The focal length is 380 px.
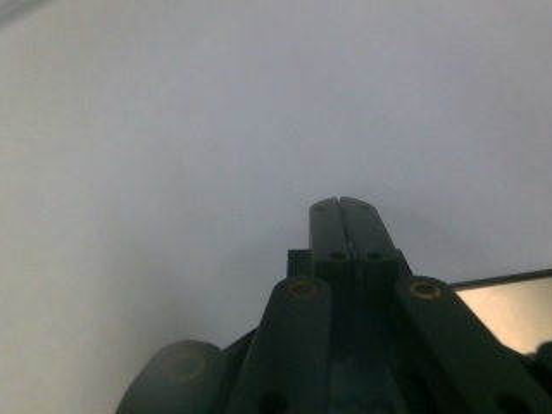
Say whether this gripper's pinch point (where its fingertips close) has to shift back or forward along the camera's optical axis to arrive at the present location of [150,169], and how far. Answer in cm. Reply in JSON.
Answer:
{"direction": "forward", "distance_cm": 2.1}

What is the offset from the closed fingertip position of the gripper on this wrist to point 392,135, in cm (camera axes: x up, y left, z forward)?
(2.9, -1.9, 0.4)

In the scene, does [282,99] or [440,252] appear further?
[282,99]

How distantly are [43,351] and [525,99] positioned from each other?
170 mm

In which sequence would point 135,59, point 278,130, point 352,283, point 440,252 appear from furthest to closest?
point 135,59, point 278,130, point 440,252, point 352,283

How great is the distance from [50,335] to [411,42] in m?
0.152

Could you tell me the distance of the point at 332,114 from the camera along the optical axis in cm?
12.2

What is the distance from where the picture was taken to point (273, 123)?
0.414ft

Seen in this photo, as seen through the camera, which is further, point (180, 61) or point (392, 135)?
point (180, 61)

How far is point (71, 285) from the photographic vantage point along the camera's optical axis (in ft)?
0.420

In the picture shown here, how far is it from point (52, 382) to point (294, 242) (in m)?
0.086

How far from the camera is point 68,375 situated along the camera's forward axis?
0.395 feet

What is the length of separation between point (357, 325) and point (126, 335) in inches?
3.10

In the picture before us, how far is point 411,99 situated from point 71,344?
0.133 meters

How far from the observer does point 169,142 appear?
0.133 m

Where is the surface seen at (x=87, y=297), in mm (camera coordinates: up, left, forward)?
(-29, 60, 126)

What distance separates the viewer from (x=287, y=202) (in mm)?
118

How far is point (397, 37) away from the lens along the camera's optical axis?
0.124 meters

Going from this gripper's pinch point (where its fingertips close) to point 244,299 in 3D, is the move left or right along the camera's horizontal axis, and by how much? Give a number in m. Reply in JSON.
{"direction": "left", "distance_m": 0.027}

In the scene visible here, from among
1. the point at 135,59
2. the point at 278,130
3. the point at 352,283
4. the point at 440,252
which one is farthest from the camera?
the point at 135,59

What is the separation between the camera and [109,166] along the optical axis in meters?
0.136

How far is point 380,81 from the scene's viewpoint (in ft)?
0.397

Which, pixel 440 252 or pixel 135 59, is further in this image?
pixel 135 59

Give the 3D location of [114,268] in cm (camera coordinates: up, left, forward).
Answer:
(-2.0, 5.2, 12.6)

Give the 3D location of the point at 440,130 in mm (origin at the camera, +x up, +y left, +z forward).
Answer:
(24, -51, 112)

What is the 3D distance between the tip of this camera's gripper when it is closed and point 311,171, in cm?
2.0

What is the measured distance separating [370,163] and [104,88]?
10.3 centimetres
